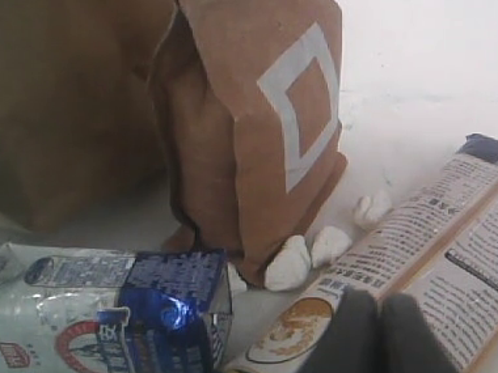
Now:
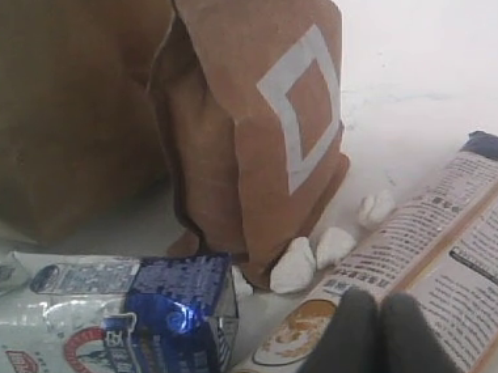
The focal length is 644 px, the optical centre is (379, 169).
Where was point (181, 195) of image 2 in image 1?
[178, 190]
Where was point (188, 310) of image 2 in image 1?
[182, 306]
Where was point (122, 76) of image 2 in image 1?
[121, 69]
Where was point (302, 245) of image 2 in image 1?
[297, 243]
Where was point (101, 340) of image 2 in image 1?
[94, 334]
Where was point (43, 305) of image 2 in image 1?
[37, 297]
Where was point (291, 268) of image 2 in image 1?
[286, 266]
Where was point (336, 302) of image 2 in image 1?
[331, 301]
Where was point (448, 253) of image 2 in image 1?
[444, 254]
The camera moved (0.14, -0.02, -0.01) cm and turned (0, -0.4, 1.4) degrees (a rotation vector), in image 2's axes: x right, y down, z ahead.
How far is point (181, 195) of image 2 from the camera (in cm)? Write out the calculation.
Same point in image 1: (178, 190)
Lens distortion: small
Without the rotation = (178, 190) rotated by (0, 0.4, -1.4) degrees = (183, 195)
Shift in x = 183 − 181 = 2 px, too small to triangulate
Depth ≈ 32.6 cm
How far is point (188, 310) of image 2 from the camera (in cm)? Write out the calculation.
Same point in image 1: (182, 306)
Lens distortion: small
Without the rotation = (182, 306) rotated by (0, 0.4, -1.4) degrees = (190, 310)
Shift in x = 190 − 188 = 2 px, too small to triangulate
Depth ≈ 27.2 cm
